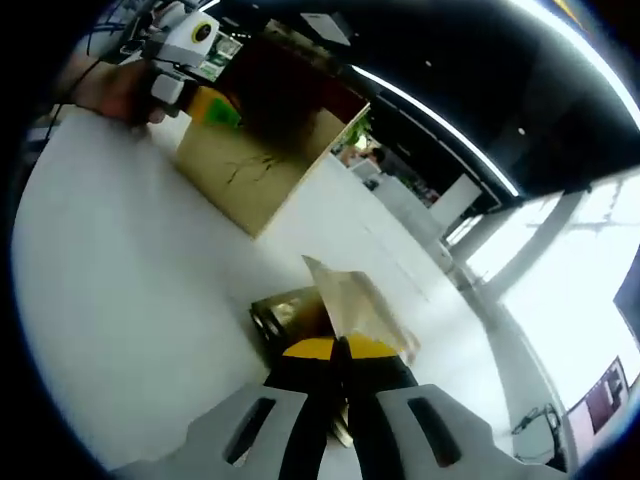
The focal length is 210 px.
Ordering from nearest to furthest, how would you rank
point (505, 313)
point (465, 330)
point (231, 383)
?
point (231, 383)
point (465, 330)
point (505, 313)

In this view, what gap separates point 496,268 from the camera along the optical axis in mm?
2290

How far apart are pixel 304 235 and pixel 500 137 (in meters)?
3.787

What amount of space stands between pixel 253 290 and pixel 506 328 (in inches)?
75.11

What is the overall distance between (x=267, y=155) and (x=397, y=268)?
367 millimetres

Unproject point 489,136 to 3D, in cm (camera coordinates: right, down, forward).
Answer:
(259.8, -176.4, 261.5)

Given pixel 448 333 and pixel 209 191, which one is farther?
pixel 448 333

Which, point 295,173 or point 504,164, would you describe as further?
point 504,164

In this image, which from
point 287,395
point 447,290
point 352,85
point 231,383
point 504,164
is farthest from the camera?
point 504,164

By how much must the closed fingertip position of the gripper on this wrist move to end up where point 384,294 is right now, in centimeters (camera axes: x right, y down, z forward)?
(5.8, 2.5, 17.3)

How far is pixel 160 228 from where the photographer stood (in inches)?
4.33

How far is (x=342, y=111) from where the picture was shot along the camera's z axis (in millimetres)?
137

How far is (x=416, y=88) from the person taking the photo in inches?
122.05

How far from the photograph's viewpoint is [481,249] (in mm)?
3334

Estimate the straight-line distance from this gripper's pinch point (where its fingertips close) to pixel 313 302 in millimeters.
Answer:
35

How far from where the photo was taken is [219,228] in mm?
159

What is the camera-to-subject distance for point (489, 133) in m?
2.548

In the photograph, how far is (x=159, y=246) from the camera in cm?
10.2

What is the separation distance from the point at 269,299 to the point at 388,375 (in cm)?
9.3

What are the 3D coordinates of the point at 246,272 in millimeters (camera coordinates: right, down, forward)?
(-69, 25, 151)

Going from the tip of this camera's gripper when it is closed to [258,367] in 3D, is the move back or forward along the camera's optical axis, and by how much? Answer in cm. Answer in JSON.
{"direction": "back", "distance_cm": 2.6}

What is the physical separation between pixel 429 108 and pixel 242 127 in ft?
14.804

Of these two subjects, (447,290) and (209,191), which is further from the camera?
(447,290)

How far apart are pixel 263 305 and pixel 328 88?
162 mm

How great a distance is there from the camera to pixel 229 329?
0.350ft

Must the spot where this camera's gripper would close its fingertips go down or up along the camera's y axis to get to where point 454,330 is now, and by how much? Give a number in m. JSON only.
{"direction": "down", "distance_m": 0.169}

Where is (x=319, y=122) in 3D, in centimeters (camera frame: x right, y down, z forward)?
(-1.3, -8.8, 14.2)
